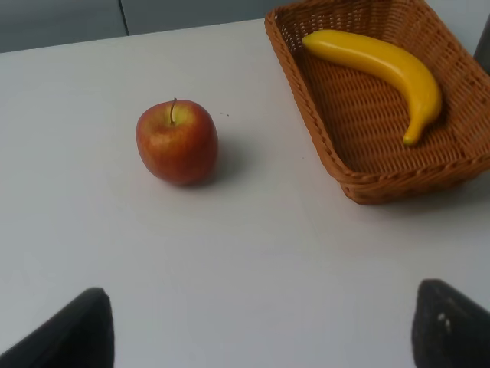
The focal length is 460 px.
Would a 6 inches slot accommodate the red apple widthwise? Return JSON.
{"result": true}
I want to know how far the red apple is from the camera. Give it in inches. Return JSON.
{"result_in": 16.3}
distance camera the yellow banana
Give it in inches. Return JSON.
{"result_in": 20.2}
Estimate the camera's range to the woven wicker basket. Give it in inches. Return JSON.
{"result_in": 15.0}
